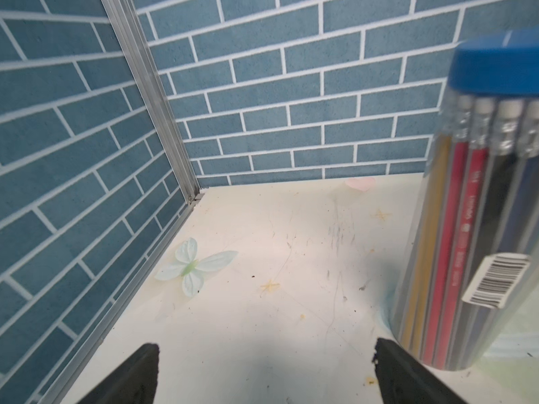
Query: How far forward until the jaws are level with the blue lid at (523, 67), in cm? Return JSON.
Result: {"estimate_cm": 2.7}
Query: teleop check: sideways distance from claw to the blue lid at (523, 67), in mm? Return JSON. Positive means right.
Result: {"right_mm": 86}
